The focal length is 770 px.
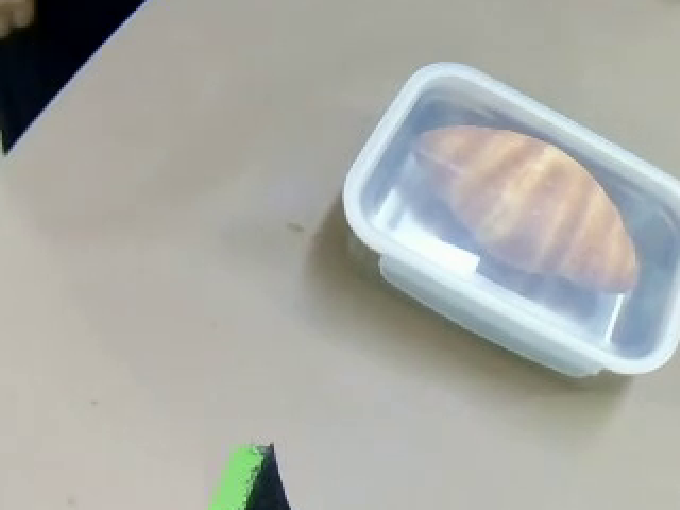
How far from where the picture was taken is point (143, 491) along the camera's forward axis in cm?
35.8

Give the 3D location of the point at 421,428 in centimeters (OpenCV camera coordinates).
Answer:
(4.1, 9.0, 39.3)

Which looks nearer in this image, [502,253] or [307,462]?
[307,462]

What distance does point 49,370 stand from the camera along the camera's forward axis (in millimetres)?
377

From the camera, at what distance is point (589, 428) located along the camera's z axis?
1.330ft

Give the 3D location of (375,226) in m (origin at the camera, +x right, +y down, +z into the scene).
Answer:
(0.017, -0.014, 0.372)

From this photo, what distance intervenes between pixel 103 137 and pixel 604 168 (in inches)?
11.56

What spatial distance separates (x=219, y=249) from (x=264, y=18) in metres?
0.17

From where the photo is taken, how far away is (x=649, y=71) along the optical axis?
0.54 m

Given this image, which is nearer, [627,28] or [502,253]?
[502,253]

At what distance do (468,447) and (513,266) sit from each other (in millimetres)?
100

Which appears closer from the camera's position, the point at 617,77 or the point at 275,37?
the point at 275,37

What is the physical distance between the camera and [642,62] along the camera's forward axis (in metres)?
0.54

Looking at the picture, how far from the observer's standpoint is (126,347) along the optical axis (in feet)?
1.27

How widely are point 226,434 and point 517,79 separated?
307 mm

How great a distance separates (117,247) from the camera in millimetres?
412

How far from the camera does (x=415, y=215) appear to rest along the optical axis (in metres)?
0.42

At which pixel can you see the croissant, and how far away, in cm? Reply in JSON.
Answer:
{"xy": [532, 200], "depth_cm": 40.9}
